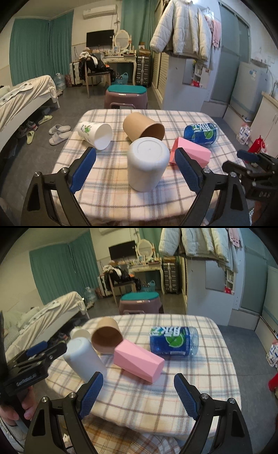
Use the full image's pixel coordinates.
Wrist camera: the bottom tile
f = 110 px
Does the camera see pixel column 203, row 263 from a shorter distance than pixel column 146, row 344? No
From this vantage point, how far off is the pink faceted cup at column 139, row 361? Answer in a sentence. Relative to the camera, the pink faceted cup at column 139, row 361 sits at a depth of 19.9 cm.
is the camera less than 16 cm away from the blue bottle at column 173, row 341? No
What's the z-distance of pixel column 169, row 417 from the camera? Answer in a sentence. The distance between the lens and pixel column 169, row 417 is 15.3 cm.
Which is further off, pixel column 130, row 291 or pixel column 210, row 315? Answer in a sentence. From the camera's viewpoint, the farther of pixel column 130, row 291 and pixel column 210, row 315 is pixel column 130, row 291.
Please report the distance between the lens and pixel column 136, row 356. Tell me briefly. Pixel column 136, row 356 sits 20.4 cm from the camera.
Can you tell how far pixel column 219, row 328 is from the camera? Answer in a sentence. The distance from the camera to pixel column 219, row 328 is 105.3 cm.
